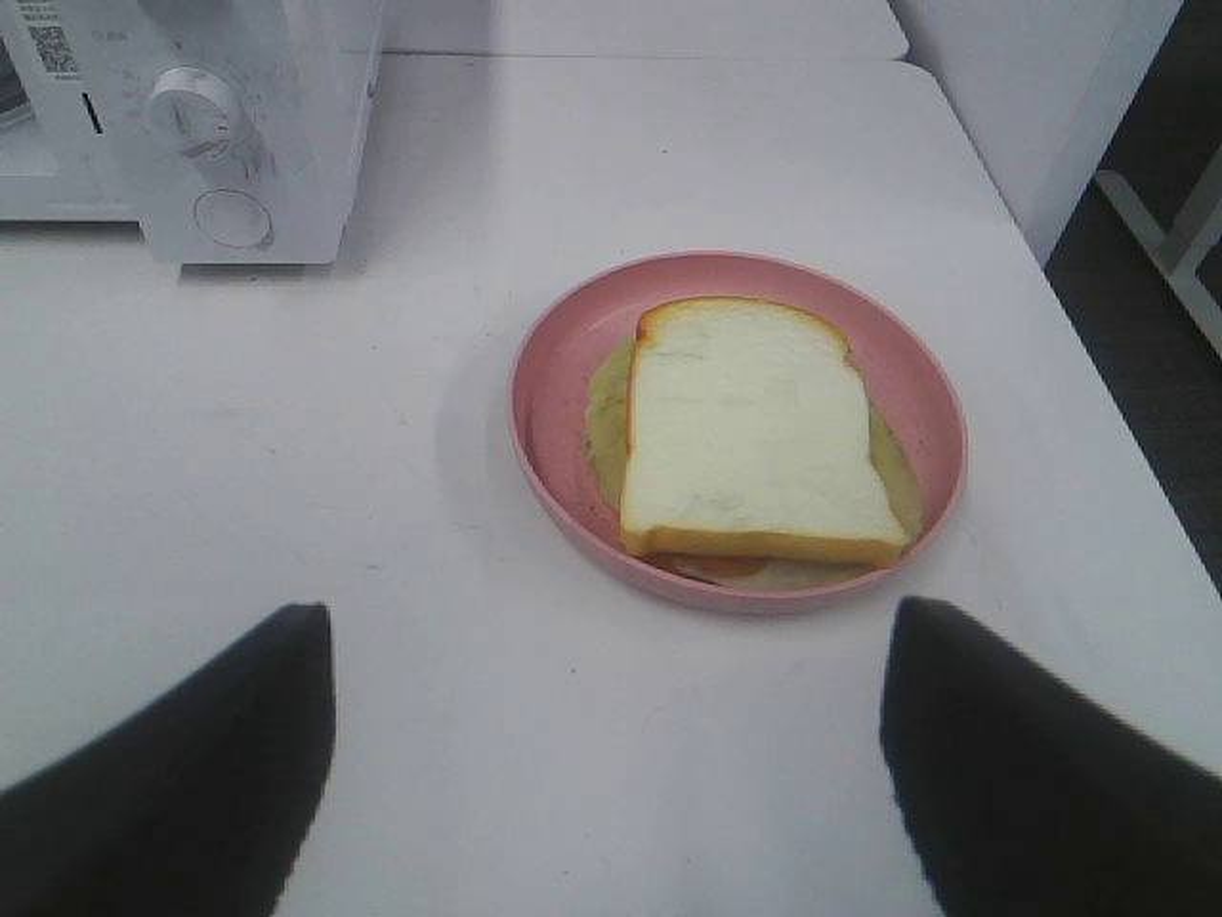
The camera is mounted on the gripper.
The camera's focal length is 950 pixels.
If a sorter got both items wrong, which would it have put in the 'small' bin: the shallow round pink plate at pixel [579, 333] or the round button at pixel [231, 218]? -> the shallow round pink plate
Would the gripper need to open less wide for the shallow round pink plate at pixel [579, 333] than for the round button at pixel [231, 218]? -> no
